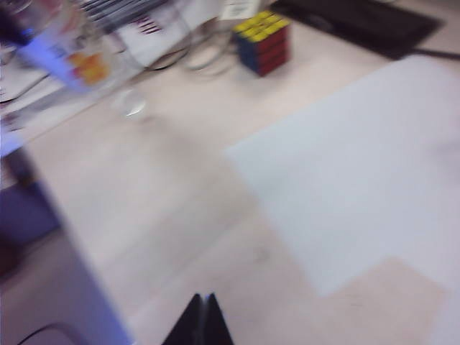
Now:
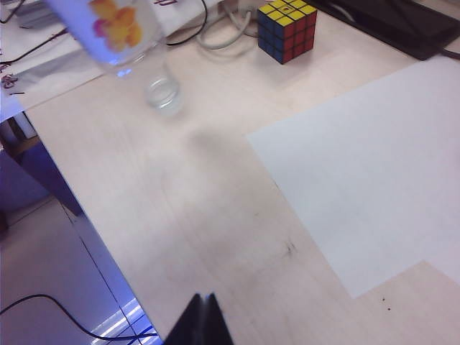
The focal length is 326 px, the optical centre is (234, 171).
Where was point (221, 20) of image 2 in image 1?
[205, 41]
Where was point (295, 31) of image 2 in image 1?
[271, 44]
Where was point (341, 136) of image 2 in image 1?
[317, 142]
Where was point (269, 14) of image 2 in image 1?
[245, 31]
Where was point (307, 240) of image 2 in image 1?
[285, 244]
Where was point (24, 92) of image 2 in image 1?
[24, 127]
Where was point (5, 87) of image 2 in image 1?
[6, 124]
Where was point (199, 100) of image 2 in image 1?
[183, 119]
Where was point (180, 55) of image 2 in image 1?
[166, 79]
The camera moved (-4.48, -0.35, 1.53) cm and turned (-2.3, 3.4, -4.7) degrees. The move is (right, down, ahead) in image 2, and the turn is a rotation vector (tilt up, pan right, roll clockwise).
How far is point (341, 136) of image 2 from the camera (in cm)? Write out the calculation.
In image 1: (317, 142)
Lens distortion: small
Without the rotation = (317, 142) rotated by (2.3, -3.4, 4.7) degrees = (300, 135)
Shift in x = 300 - 341 = -41 px
Pixels from centre = 300 - 234 = 66 px
Depth = (focal length × move right - pixels from centre × move ahead) / shift = (326 × (-4.48) - 66 × 1.53) / (-41) = (-1460.48 - 100.98) / (-41) = -1561.46 / (-41) = 38.1 cm
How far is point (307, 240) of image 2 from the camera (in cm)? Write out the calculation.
In image 1: (285, 244)
Lens distortion: small
Without the rotation = (285, 244) rotated by (2.3, -3.4, 4.7) degrees = (260, 233)
Shift in x = 260 - 307 = -47 px
Pixels from centre = 260 - 234 = 26 px
Depth = (focal length × move right - pixels from centre × move ahead) / shift = (326 × (-4.48) - 26 × 1.53) / (-47) = (-1460.48 - 39.78) / (-47) = -1500.26 / (-47) = 31.9 cm
